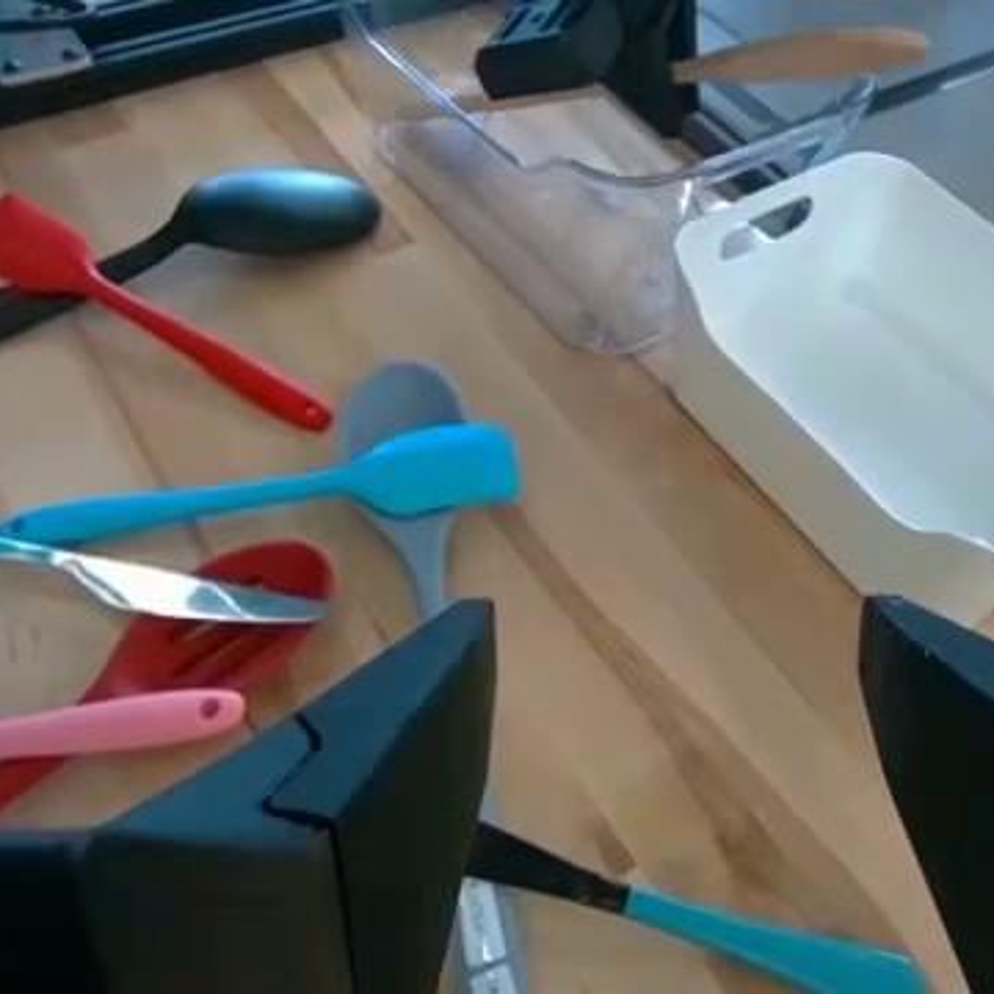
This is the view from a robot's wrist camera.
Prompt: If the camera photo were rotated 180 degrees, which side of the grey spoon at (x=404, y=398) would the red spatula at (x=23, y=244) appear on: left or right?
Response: right

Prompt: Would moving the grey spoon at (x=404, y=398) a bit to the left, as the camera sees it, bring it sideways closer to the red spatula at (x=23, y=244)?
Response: yes

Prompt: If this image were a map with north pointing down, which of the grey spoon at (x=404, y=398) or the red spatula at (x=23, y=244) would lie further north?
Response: the grey spoon

